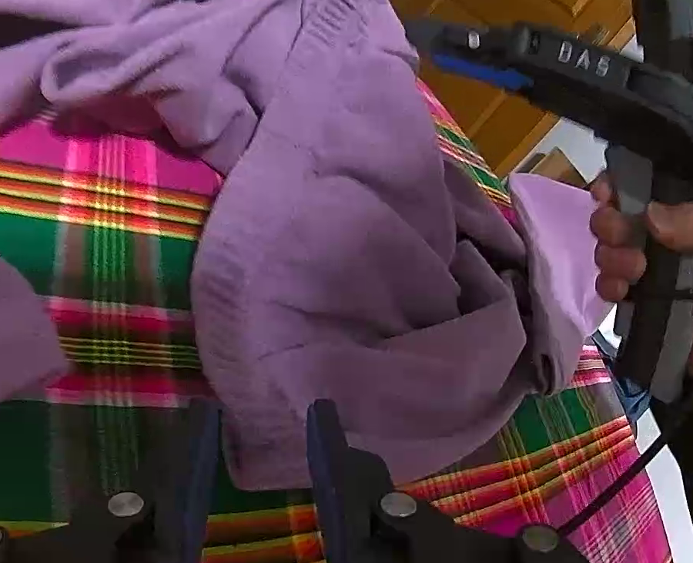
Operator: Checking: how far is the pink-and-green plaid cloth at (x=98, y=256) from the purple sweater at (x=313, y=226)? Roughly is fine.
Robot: approximately 9 cm
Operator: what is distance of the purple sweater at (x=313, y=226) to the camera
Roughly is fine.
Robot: approximately 19 cm
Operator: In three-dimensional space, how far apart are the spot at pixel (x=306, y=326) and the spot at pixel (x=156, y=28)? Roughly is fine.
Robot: approximately 14 cm
